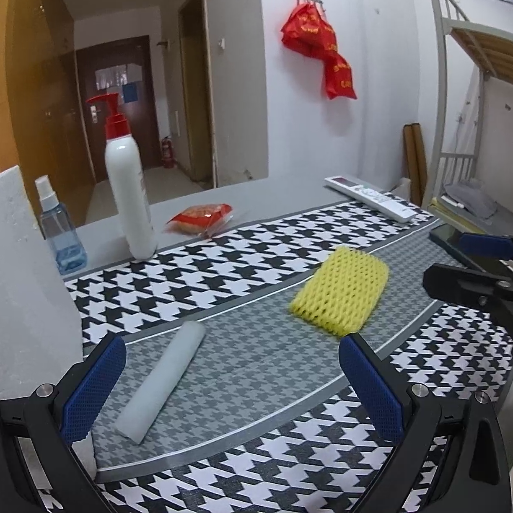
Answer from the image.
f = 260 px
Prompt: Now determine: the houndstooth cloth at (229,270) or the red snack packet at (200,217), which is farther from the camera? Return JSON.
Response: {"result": "red snack packet"}

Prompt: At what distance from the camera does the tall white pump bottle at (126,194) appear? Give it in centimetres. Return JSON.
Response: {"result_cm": 25.3}

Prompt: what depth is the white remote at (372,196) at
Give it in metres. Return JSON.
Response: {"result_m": 0.385}

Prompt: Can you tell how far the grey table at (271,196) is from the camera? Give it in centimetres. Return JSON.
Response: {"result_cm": 44.0}

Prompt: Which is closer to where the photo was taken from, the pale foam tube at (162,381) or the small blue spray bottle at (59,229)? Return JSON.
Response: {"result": "pale foam tube"}

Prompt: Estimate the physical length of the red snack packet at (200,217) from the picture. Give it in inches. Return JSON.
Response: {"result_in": 3.4}

